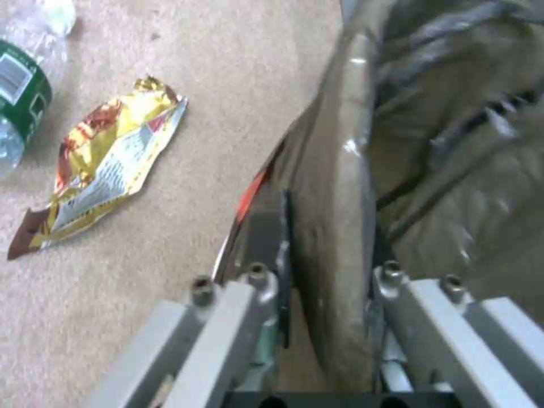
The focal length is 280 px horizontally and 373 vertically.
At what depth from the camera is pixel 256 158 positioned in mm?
381

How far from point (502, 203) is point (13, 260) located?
404 mm

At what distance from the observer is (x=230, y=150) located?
14.39 inches

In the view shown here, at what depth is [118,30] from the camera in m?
0.340

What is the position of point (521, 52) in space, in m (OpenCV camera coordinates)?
(0.165, -0.077, 0.182)

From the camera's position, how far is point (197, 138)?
34.9cm

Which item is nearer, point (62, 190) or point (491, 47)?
point (491, 47)

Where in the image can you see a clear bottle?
(22, 85)

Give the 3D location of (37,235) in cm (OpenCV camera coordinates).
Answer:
(-19.8, 1.7, 23.4)

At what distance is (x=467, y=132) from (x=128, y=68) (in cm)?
35.8

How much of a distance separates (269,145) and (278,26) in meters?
0.177

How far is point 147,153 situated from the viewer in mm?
299

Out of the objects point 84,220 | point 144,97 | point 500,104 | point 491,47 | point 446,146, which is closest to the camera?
point 491,47

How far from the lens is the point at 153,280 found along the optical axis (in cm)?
28.6

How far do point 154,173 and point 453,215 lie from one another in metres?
0.300

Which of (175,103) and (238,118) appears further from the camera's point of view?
(238,118)

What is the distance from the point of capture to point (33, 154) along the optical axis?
26.9cm

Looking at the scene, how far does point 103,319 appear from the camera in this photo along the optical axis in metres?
0.259
